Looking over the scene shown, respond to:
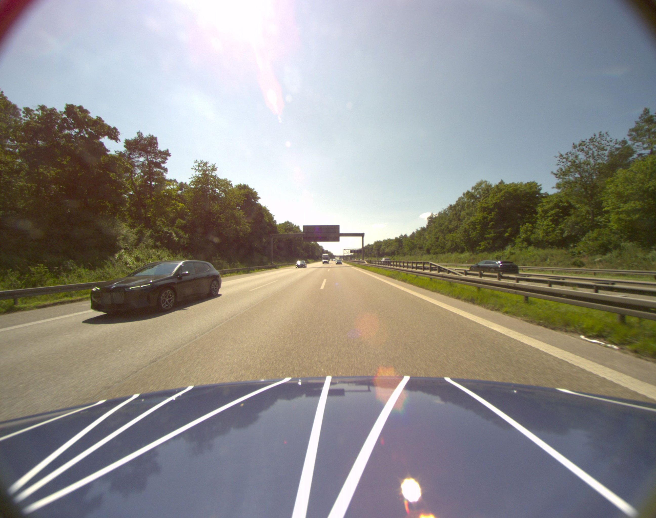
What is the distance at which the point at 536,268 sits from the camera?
16.6m

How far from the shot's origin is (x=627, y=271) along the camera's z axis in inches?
741

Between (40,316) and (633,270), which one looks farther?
(633,270)

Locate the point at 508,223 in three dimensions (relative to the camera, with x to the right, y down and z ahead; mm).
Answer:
(32091, -6851, 41358)

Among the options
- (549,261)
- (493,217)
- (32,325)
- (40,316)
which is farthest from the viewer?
(493,217)

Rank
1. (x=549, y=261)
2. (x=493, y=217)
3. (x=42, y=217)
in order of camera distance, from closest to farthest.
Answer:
1. (x=42, y=217)
2. (x=549, y=261)
3. (x=493, y=217)

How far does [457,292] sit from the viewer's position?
8811mm

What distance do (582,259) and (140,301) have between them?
1587 inches

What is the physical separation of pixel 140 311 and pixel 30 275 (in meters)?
10.9

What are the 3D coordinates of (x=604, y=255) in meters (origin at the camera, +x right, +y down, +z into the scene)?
(30.19, -0.65, 25.28)

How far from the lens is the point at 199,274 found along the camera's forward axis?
9.50 meters

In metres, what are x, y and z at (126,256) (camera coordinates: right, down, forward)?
(-16.69, -0.40, 18.99)

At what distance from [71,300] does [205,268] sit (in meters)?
6.44

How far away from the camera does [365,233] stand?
47.6 m

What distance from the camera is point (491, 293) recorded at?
6.90 metres

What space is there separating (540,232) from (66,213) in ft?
178

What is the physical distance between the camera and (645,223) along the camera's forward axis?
23.9 m

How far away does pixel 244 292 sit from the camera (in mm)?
12366

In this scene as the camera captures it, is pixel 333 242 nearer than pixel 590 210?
No

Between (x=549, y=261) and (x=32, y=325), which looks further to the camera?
(x=549, y=261)

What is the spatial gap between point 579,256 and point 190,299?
130 ft

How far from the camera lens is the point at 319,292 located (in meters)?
11.4

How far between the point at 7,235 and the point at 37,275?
396 centimetres
